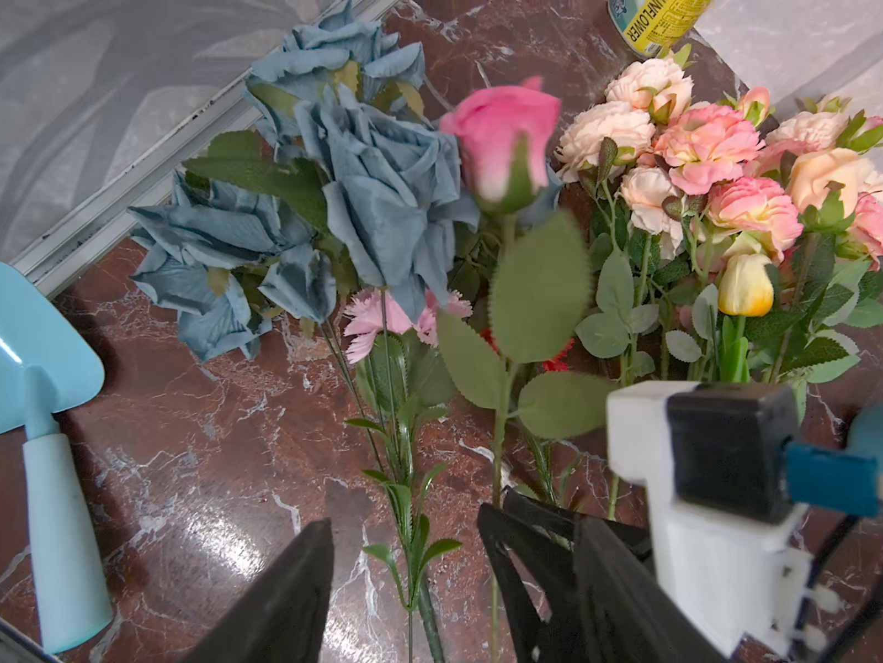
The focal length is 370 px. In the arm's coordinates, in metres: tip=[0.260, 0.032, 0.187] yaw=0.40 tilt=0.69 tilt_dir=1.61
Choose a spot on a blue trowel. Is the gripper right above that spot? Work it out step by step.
Blue trowel: at (24, 402)
Going straight down, the gripper lands at: (393, 458)
Gap right in the picture ≈ -0.204 m
Gap up in the picture ≈ 0.032 m
Picture right, in the arm's axes = (cos(yaw), sin(yaw)) = (cos(0.40), sin(0.40)) = (0.921, 0.389)
Picture up, in the arm's axes = (-sin(yaw), cos(yaw)) = (-0.389, 0.921)
Move = gap right × picture right + gap up × picture up = -0.204 × (0.921, 0.389) + 0.032 × (-0.389, 0.921) = (-0.200, -0.050) m
New position = tip + move = (0.260, 0.032) + (-0.200, -0.050) = (0.060, -0.018) m
Length of the move = √((-0.200)² + (-0.050)²) = 0.206 m
Lined up (within 0.02 m)? 0.206 ≥ 0.02, so no
